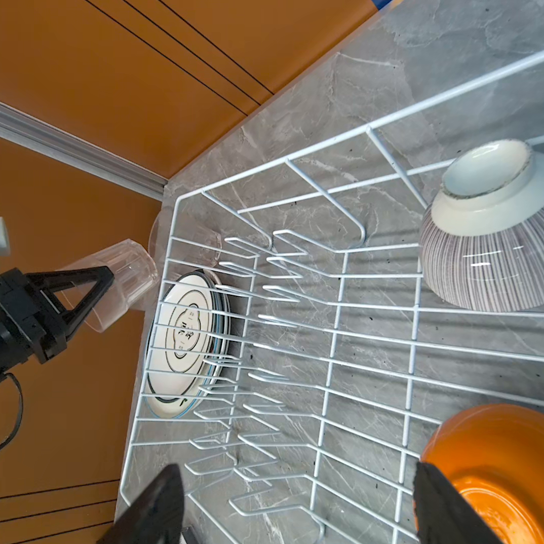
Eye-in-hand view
The vertical direction in the picture that takes the dish rack at [311, 425] to the small ribbed bowl at [503, 271] is up.
Moving the dish rack at [311, 425] over to the glossy orange bowl at [537, 480] requires a horizontal shift in the frame to the right.
Side of the gripper the small ribbed bowl at [503, 271] is on (as seen in the image): right
Judged by distance to the camera, the glossy orange bowl at [537, 480] versus the dish rack at [311, 425] is closer.
Toward the small ribbed bowl at [503, 271], the glossy orange bowl at [537, 480] must move in the image in this vertical direction: up.
